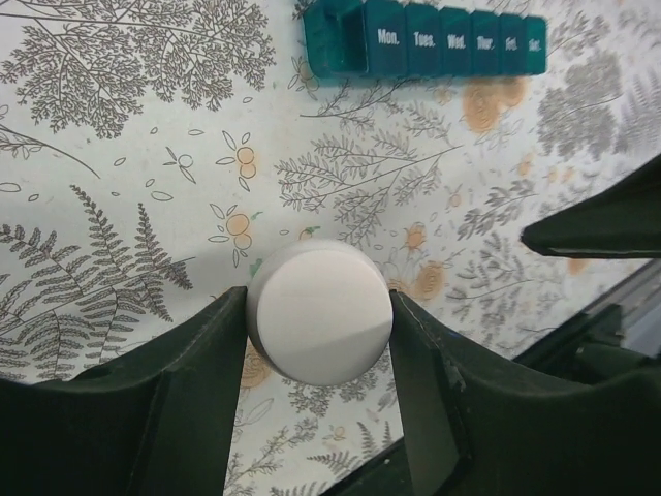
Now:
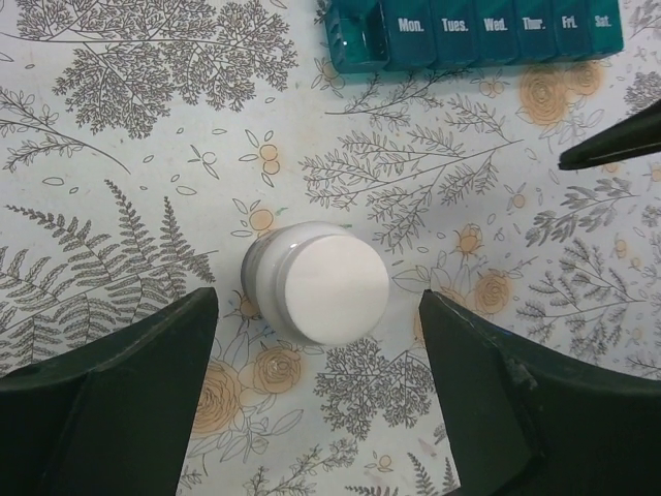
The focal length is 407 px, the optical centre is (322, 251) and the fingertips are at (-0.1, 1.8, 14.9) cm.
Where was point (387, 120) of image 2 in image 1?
[355, 124]
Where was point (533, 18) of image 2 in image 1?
[485, 37]
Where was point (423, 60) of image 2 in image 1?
[396, 73]
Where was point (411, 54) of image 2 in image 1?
[386, 66]
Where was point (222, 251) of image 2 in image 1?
[199, 257]
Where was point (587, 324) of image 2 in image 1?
[494, 302]
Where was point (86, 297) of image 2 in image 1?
[54, 314]
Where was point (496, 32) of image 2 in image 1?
[456, 49]
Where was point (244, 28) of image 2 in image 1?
[222, 17]
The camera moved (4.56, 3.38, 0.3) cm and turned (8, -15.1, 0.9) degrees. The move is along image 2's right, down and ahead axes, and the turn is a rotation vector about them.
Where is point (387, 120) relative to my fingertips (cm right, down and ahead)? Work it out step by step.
Match in image 1: (355, 124)
Lens distortion: small
Corrected for the turn = (355, 124) rotated by (-8, 15.1, -0.9) degrees = (463, 178)
Parallax in x = 463 − 387 = 76 px
Pixels from centre = 463 − 322 = 141 px
Depth = (focal length × move right − pixels from centre × move ahead) / parallax = (407 × 4.56 − 141 × 0.3) / 76 = (1855.92 − 42.3) / 76 = 1813.62 / 76 = 23.9 cm
Right of the camera = (x − centre x) × depth / focal length = (387 − 322) × 23.9 / 407 = 3.8 cm
Down from the camera = (y − centre y) × depth / focal length = (120 − 251) × 23.9 / 407 = -7.7 cm
From the fingertips = (right, down, depth) − fingertips = (3.8, -7.7, 23.9) − (-0.1, 1.8, 14.9) = (3.9, -9.5, 9.0) cm
Between the fingers? no
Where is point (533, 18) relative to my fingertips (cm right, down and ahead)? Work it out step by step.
Match in image 1: (485, 37)
Lens distortion: small
Corrected for the turn = (485, 37) rotated by (-8, 15.1, -0.9) degrees = (607, 76)
Parallax in x = 607 − 533 = 74 px
Pixels from centre = 607 − 322 = 285 px
Depth = (focal length × move right − pixels from centre × move ahead) / parallax = (407 × 4.56 − 285 × 0.3) / 74 = (1855.92 − 85.5) / 74 = 1770.42 / 74 = 23.9 cm
Right of the camera ≈ 12.6 cm
Down from the camera ≈ -13.9 cm
From the fingertips = (right, down, depth) − fingertips = (12.6, -13.9, 23.9) − (-0.1, 1.8, 14.9) = (12.7, -15.7, 9.0) cm
Between the fingers? no
